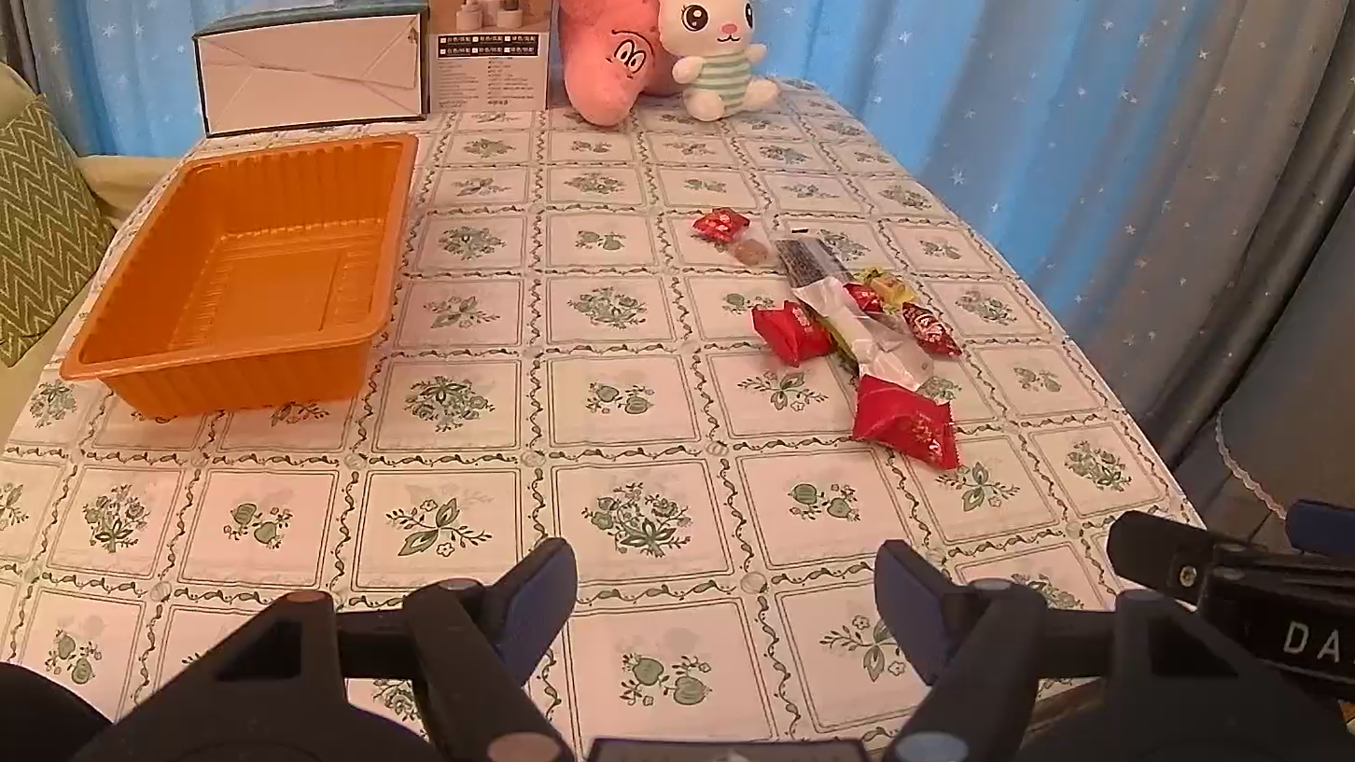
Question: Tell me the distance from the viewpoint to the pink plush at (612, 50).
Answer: Estimated at 27.4 in.

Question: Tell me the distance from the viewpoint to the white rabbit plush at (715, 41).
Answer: Estimated at 27.3 in.

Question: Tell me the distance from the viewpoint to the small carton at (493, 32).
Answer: Estimated at 25.6 in.

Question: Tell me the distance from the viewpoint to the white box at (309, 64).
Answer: Estimated at 23.3 in.

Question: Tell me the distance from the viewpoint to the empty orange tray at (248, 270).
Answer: Estimated at 17.5 in.

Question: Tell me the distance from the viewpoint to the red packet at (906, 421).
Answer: Estimated at 15.6 in.

